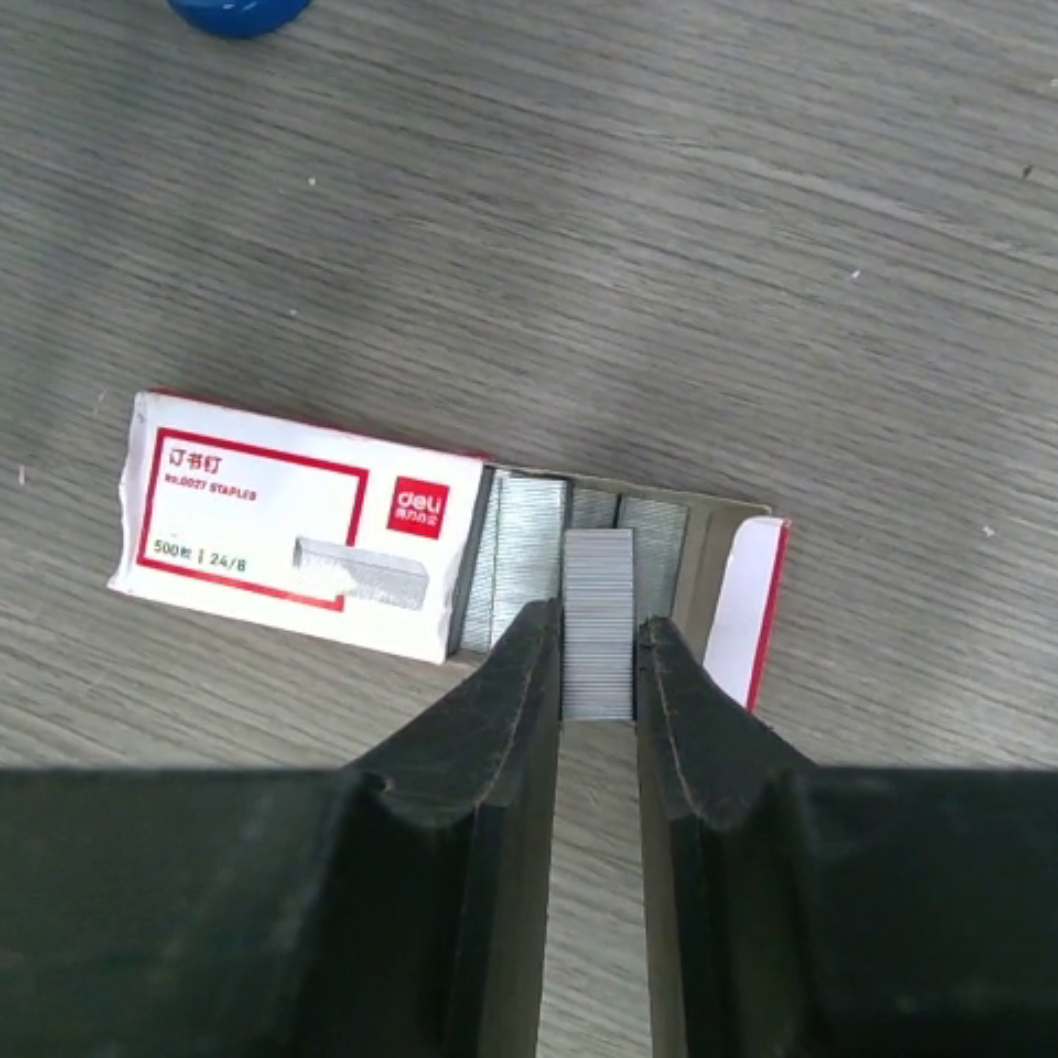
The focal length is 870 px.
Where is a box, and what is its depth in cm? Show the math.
Pixel: (294, 527)
Edge pixels: (122, 494), (772, 617)
Span in pixels = √((772 − 122)² + (617 − 494)²) = 662 px
Real span ≈ 12.4 cm
Depth = focal length × real span ÷ span in pixels = 870 × 12.4 ÷ 662 = 16.3 cm
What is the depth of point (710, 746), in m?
0.088
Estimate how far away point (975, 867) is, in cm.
3.2
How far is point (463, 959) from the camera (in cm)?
6.0
